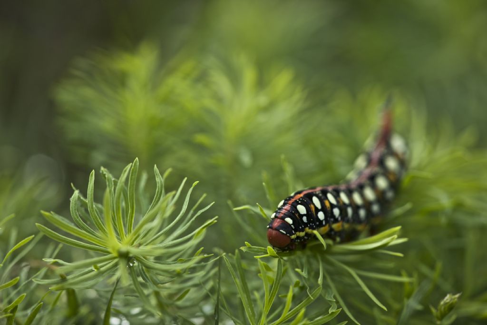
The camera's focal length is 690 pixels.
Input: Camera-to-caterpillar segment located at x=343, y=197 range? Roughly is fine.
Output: Roughly 175 millimetres.
